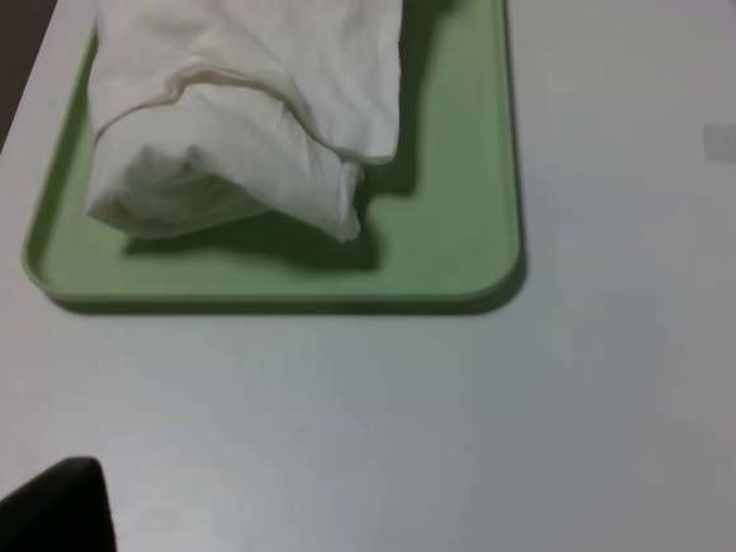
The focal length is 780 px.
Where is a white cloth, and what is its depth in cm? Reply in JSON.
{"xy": [236, 122], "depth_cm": 37.5}
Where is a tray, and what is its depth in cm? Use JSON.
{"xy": [439, 250], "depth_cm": 41.3}
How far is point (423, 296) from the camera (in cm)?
39.2
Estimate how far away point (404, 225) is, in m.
0.422
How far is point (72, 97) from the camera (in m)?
0.464
